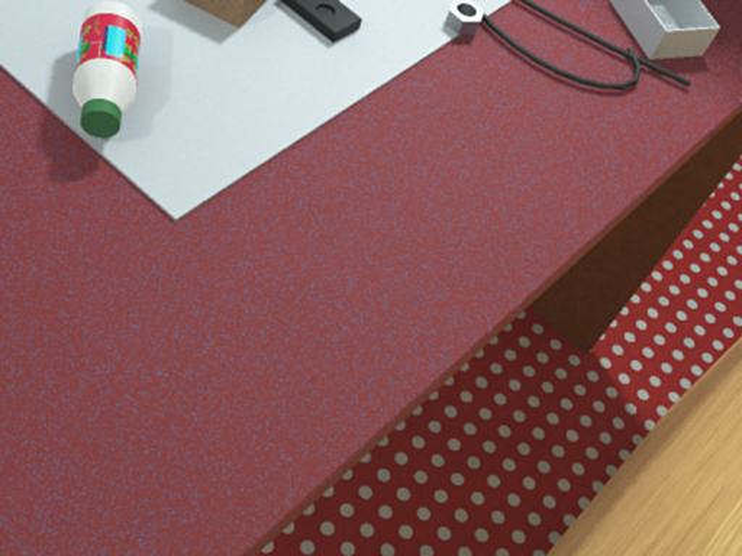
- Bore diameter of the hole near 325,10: 1.9 cm
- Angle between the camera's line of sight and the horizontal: 52°
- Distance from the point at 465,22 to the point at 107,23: 34.4 cm
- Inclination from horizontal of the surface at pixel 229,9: 90°
